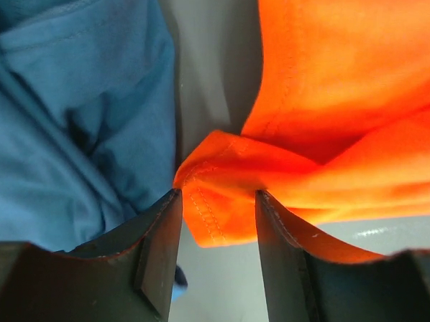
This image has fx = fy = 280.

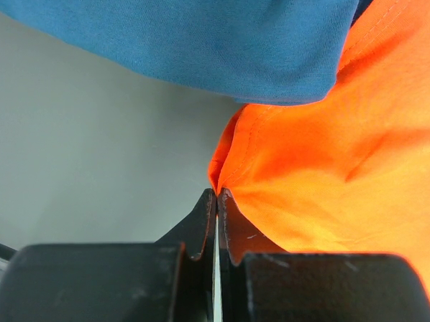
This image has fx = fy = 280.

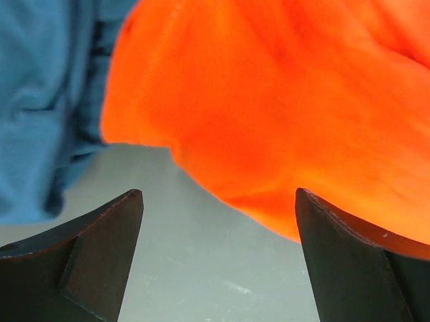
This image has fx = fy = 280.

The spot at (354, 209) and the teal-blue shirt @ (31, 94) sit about 7.6 inches from each other.
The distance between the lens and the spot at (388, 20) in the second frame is 5.7 inches.
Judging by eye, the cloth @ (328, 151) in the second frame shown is 7.1 inches from the camera.
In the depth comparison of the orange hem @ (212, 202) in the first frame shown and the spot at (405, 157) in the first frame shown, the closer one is the spot at (405, 157) in the first frame shown.
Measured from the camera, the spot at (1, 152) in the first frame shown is 4.7 inches away.
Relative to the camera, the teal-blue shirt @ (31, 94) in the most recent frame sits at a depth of 5.4 inches.
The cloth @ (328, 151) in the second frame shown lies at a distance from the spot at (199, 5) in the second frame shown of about 4.6 inches.
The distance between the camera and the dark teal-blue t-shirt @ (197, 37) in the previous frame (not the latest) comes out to 4.9 inches.
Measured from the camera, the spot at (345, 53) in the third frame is 5.5 inches away.
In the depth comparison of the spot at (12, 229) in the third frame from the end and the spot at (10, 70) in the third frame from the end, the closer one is the spot at (10, 70) in the third frame from the end.
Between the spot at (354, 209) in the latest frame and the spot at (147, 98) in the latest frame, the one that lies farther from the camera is the spot at (354, 209) in the latest frame.
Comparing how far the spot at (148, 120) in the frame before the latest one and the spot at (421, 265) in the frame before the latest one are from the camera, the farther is the spot at (421, 265) in the frame before the latest one.
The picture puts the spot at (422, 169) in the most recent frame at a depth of 6.3 inches.
